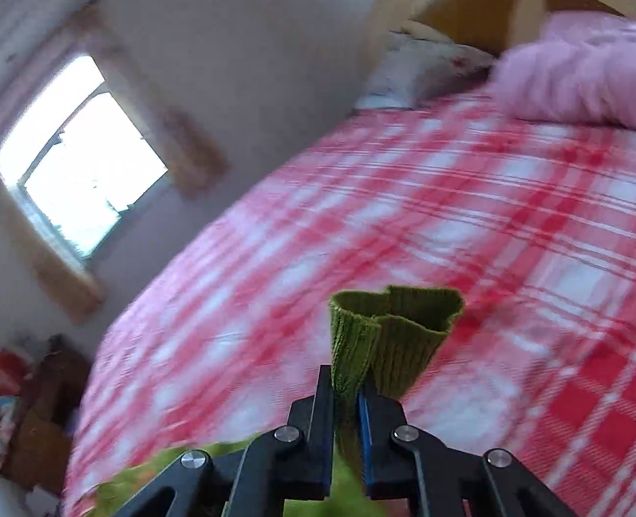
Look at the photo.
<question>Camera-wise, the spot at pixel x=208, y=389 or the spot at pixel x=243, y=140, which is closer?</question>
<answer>The spot at pixel x=208, y=389.</answer>
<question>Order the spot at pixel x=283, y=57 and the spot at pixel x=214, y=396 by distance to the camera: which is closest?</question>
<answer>The spot at pixel x=214, y=396.</answer>
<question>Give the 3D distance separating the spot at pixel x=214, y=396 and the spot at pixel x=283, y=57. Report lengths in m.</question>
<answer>2.177 m.</answer>
